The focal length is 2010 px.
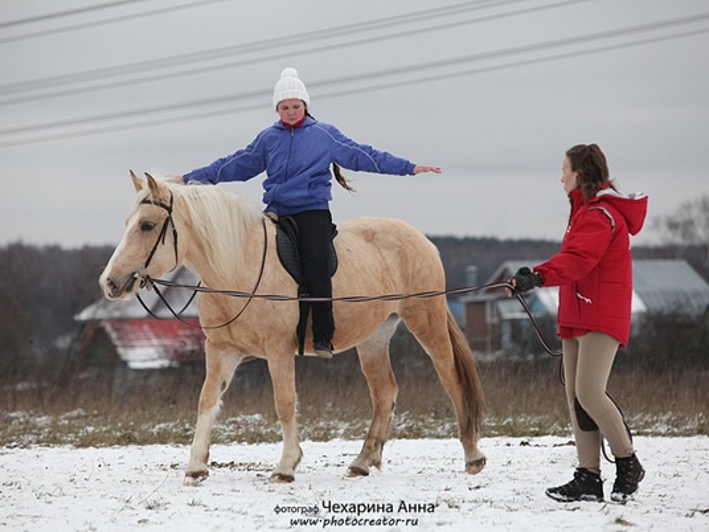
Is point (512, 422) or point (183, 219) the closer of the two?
point (183, 219)

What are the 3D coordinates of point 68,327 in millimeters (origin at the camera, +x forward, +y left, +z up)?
(74231, 10573, -2271)

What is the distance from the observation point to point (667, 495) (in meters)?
14.2

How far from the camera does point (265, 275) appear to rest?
1567cm

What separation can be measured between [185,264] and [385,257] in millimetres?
2471

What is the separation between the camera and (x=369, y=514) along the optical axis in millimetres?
13048

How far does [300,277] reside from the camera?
15.9 m

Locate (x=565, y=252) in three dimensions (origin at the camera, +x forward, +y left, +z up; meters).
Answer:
(13.18, -1.38, 0.09)

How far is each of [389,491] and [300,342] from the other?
1586 mm

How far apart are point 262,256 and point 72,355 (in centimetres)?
3870

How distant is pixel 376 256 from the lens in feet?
57.3

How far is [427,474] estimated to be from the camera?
16.9 metres

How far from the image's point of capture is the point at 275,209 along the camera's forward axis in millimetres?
16449

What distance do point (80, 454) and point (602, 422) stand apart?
771cm

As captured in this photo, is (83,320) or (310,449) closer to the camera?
(310,449)

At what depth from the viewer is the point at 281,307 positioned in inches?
609

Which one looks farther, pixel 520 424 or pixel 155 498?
pixel 520 424

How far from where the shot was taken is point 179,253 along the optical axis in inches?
601

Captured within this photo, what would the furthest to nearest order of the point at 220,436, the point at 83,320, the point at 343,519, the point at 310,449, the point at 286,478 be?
1. the point at 83,320
2. the point at 220,436
3. the point at 310,449
4. the point at 286,478
5. the point at 343,519

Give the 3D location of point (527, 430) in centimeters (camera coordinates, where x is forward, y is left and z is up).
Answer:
(2378, -204, -194)

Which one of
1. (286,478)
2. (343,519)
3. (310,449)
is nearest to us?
(343,519)

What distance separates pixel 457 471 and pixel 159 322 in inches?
2072

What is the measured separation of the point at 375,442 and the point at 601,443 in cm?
358
